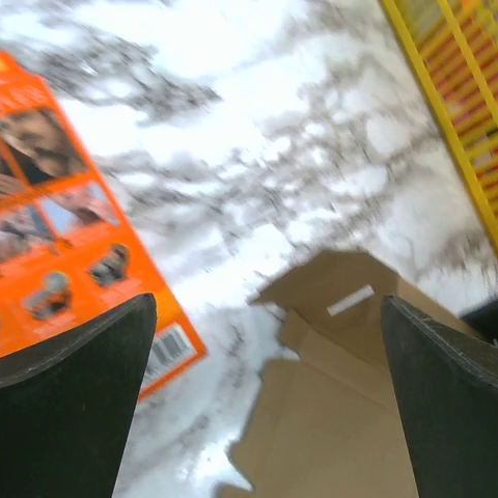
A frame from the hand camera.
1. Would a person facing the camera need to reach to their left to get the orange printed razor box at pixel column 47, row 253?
no
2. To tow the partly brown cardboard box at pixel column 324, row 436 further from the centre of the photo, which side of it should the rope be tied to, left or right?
right
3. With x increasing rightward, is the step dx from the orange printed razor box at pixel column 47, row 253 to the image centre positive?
yes
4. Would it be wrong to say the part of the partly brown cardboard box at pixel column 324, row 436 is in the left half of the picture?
yes
